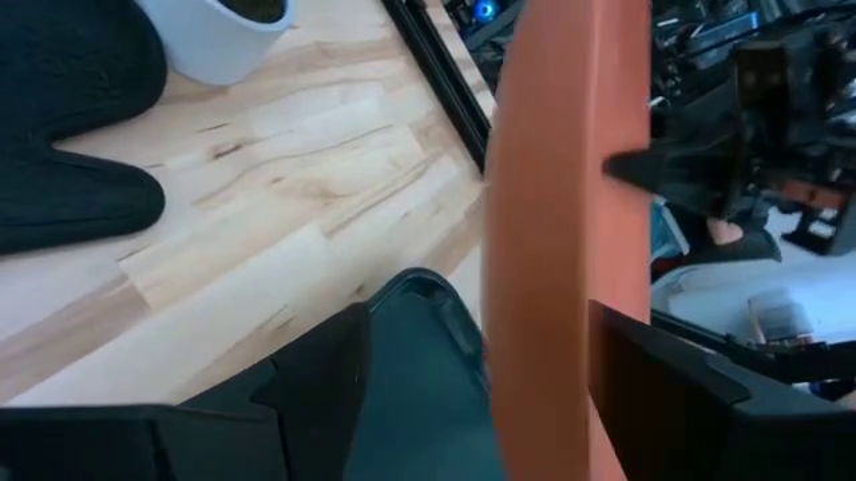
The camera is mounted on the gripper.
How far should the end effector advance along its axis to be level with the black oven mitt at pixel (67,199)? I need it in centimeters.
13.4 cm
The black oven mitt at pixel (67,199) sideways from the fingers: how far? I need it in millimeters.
left 213 mm
